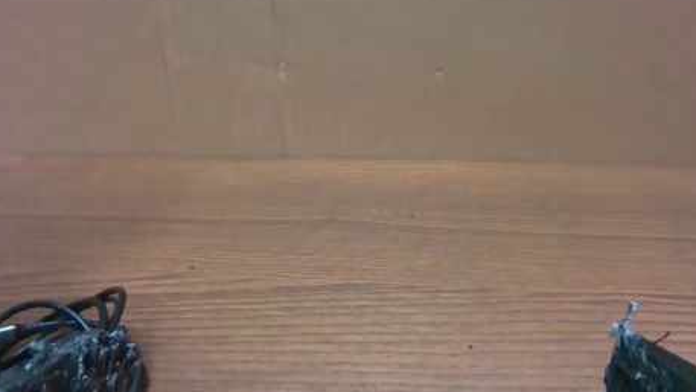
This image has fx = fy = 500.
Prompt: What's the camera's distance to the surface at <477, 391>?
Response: 31.0 cm

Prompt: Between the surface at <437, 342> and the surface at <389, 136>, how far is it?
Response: 32.7 cm

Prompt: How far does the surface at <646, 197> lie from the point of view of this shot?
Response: 50.9 cm

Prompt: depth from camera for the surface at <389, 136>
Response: 62.2 cm

